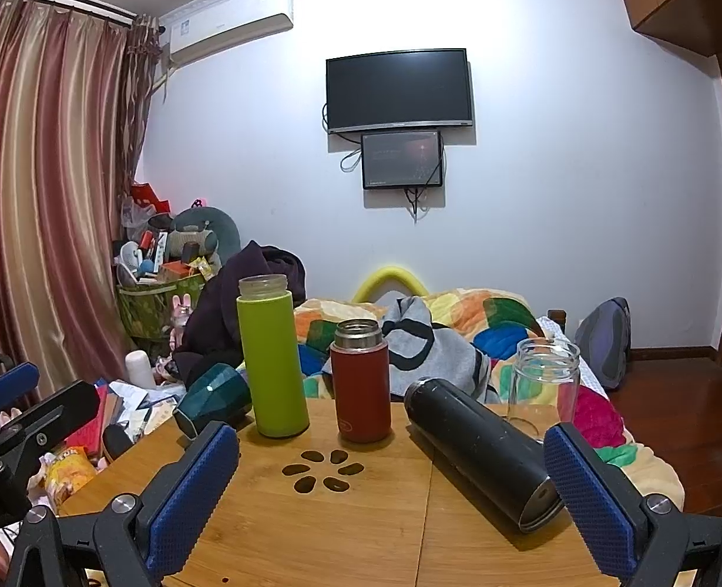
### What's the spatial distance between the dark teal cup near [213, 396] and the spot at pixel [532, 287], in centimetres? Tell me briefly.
roughly 177.9 centimeters

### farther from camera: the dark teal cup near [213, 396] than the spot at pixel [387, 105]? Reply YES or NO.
NO

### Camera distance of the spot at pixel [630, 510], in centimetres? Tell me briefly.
Maybe 5.3 centimeters.

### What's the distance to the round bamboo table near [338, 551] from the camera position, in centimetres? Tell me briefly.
22.2 centimeters, roughly.

